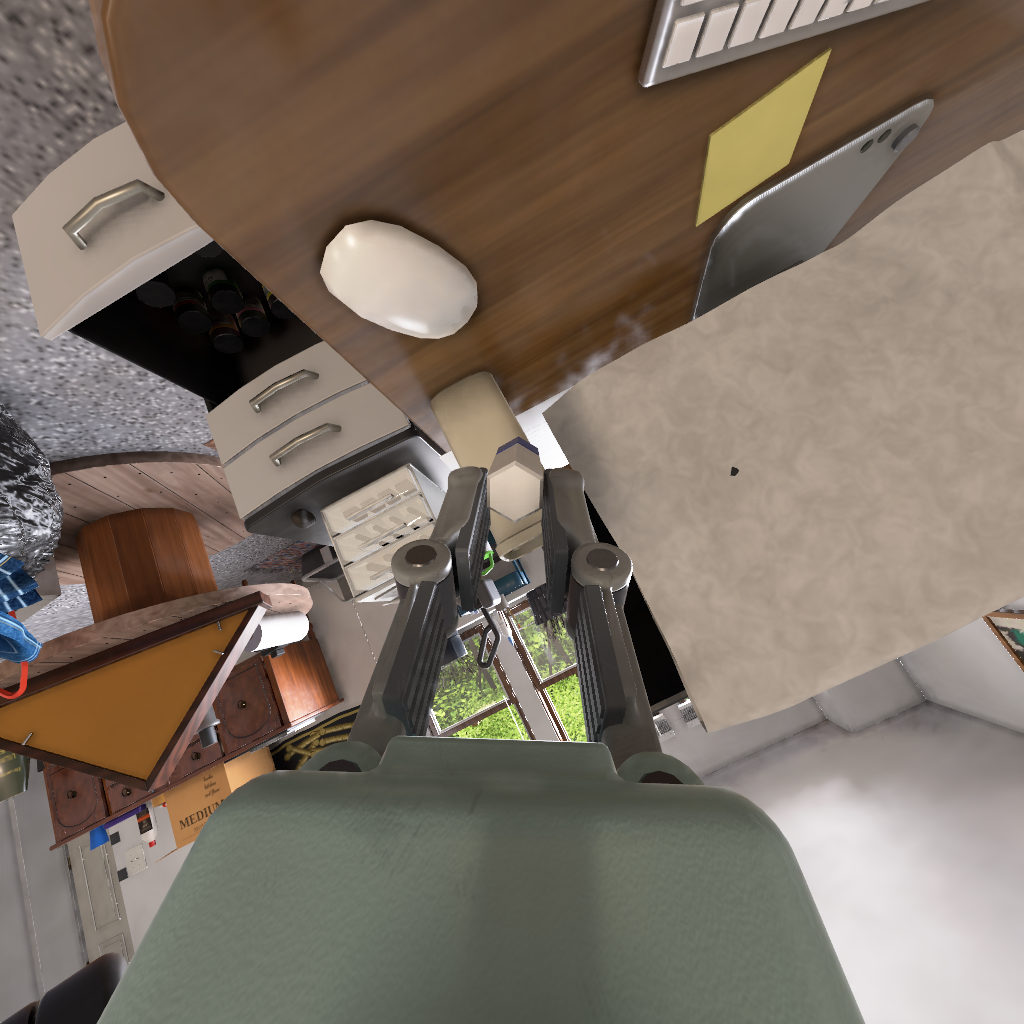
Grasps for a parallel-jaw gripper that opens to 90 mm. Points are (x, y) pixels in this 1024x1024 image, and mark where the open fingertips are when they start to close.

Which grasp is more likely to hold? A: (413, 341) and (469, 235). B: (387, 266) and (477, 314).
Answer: A

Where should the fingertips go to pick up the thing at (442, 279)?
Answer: [[375, 329], [443, 224]]

